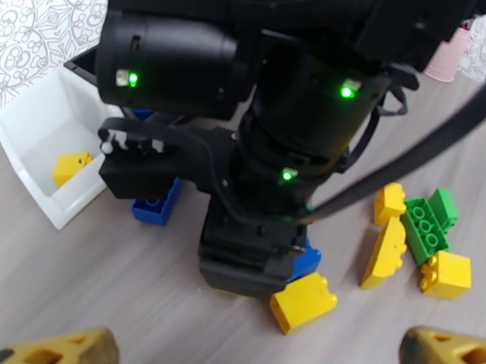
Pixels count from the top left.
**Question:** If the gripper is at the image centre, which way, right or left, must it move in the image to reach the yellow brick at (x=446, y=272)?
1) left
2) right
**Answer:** 2

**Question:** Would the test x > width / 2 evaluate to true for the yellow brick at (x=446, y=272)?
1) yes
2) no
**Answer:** 1

